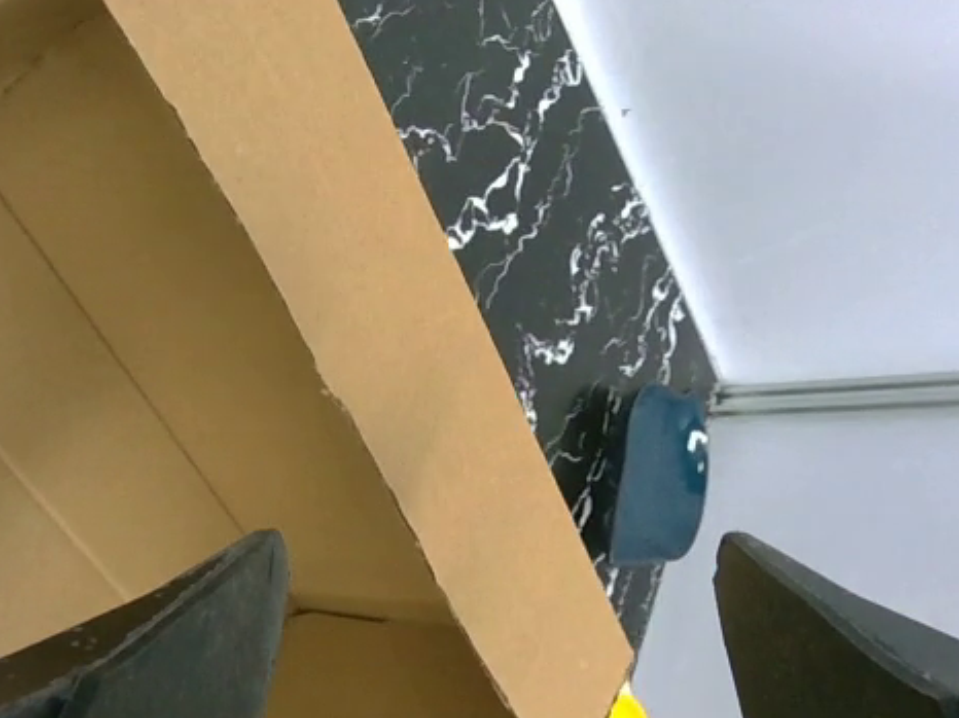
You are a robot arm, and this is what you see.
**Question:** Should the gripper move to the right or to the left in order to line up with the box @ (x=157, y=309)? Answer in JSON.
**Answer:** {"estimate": "left"}

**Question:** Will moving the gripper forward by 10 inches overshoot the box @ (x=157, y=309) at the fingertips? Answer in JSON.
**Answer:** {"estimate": true}

